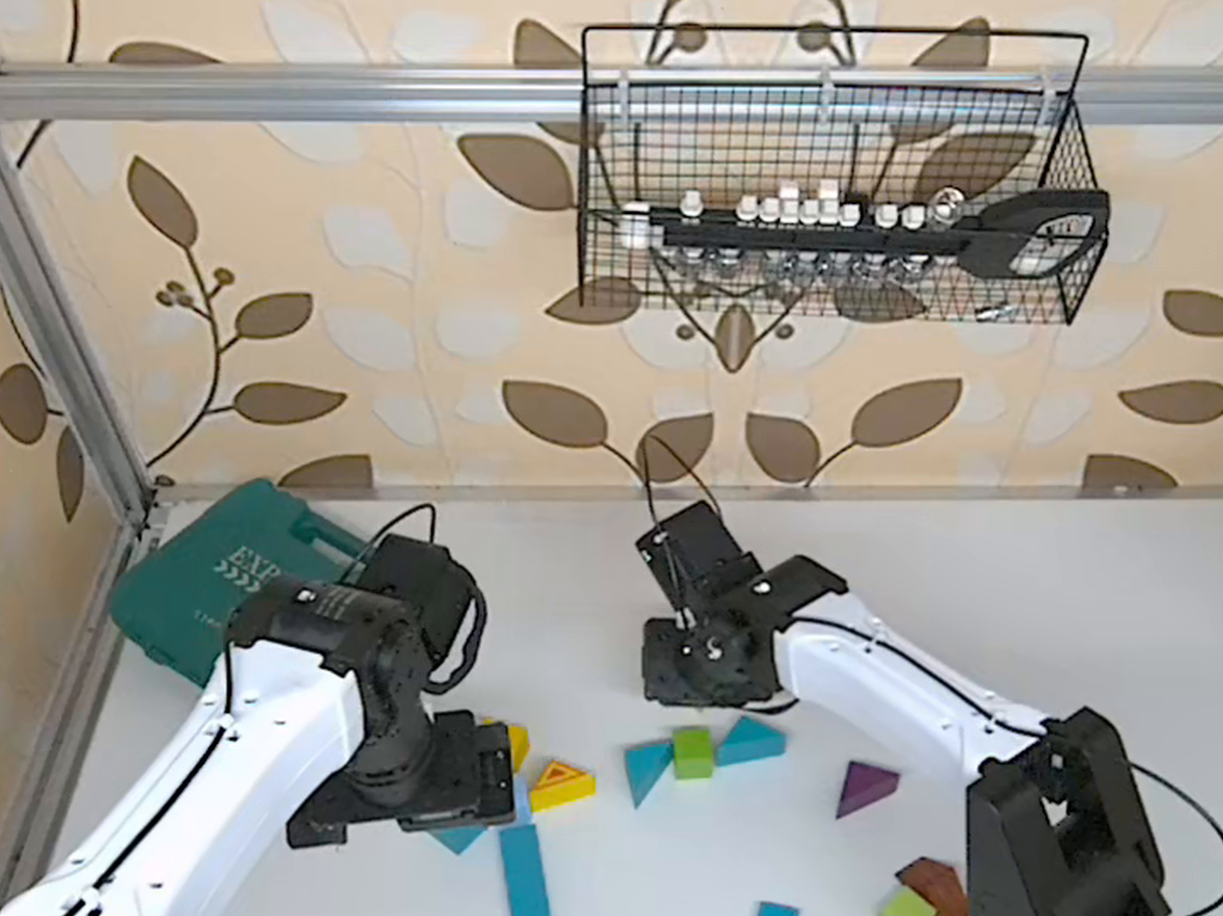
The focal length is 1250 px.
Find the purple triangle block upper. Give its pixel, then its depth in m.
(859, 789), 0.994 m
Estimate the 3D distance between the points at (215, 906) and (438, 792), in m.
0.252
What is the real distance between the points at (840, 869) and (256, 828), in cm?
56.2
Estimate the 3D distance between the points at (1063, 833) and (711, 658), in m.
0.241
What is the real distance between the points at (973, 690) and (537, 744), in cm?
46.7
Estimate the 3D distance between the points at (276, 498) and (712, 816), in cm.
51.1
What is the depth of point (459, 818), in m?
0.752
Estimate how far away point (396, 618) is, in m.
0.605
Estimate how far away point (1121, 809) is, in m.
0.670
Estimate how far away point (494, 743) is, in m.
0.798
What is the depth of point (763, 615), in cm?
78.9
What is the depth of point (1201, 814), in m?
0.612
